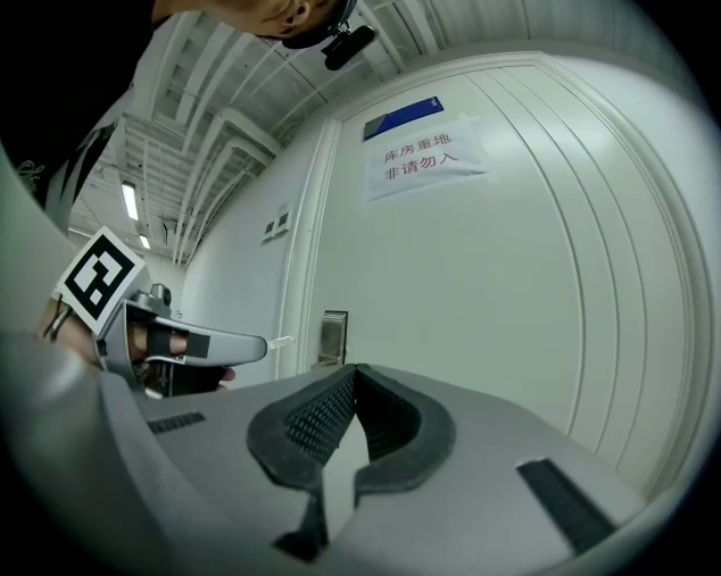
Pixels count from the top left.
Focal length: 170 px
Query: Out of point x=250, y=144 and point x=415, y=230, which one is the farther away?
Result: Point x=250, y=144.
Query: What's the camera depth reading for point x=354, y=208? (Unit: centimetres) A rough figure will do.
Result: 44 centimetres.
Query: Need depth of point x=388, y=201 from the camera. (Unit: centimetres) A rough figure will do.
Result: 39 centimetres.
Query: camera to point x=403, y=219 distance pls
(Unit: centimetres) A rough figure will do.
Result: 36 centimetres.
Query: distance camera point x=339, y=190
(Unit: centimetres) A rough figure will do.
Result: 50 centimetres.
Query: Give me the range from the camera to point x=383, y=392. (Unit: centimetres) A rough figure will do.
Result: 8 centimetres.
Query: Estimate, in the real 3D scene, the distance from point x=388, y=201 to point x=354, y=208. (Unit: centimetres) A rough figure will do.
Result: 10 centimetres.
